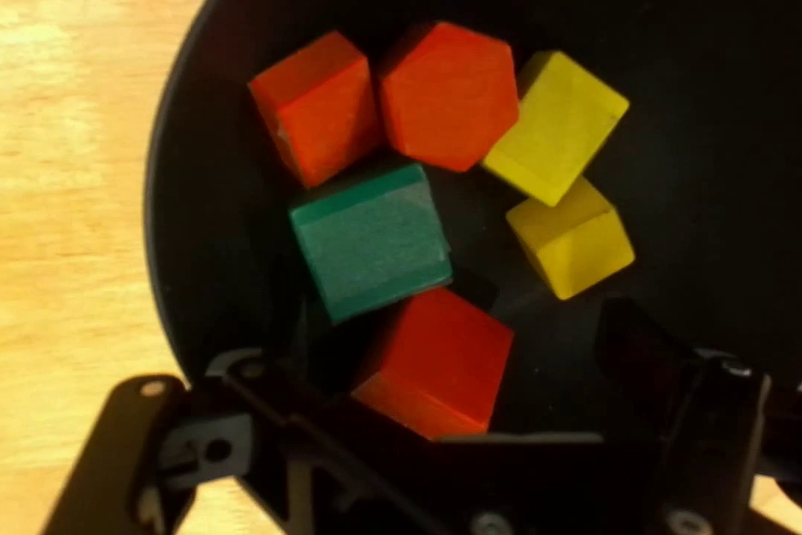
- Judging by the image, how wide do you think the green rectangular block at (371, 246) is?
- 3.9 centimeters
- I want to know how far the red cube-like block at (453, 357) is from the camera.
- 16.2 centimeters
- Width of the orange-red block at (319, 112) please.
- 3.0 centimeters
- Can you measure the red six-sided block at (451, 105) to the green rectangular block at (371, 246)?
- 4.3 centimeters
